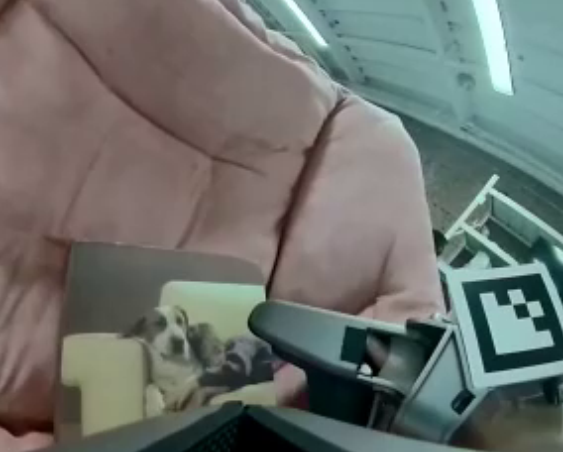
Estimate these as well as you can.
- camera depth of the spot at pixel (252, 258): 31.2 centimetres
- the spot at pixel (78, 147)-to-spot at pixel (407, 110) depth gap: 416.3 centimetres
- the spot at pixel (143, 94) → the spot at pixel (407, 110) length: 488.6 centimetres
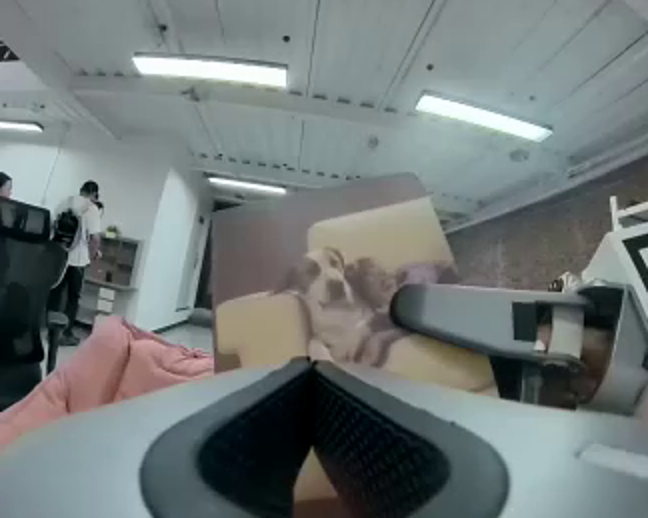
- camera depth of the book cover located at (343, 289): 19.6 centimetres
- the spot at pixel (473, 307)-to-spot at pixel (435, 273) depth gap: 3.2 centimetres
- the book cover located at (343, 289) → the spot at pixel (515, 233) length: 501.5 centimetres
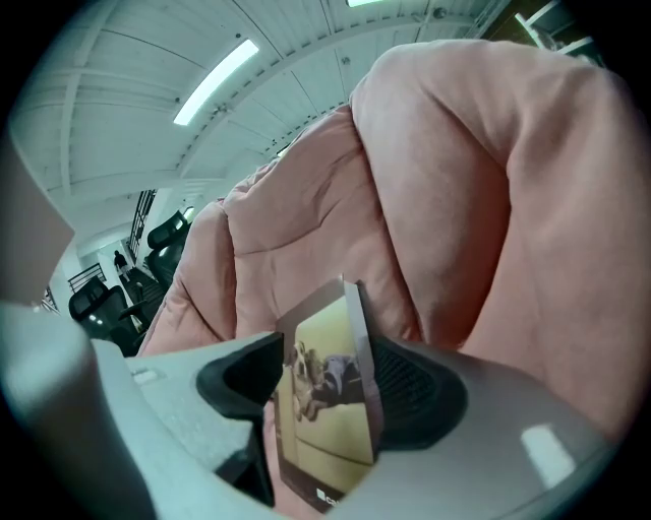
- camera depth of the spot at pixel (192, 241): 33.3 centimetres
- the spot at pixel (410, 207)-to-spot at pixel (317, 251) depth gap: 12.1 centimetres
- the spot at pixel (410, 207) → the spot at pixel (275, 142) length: 479.7 centimetres
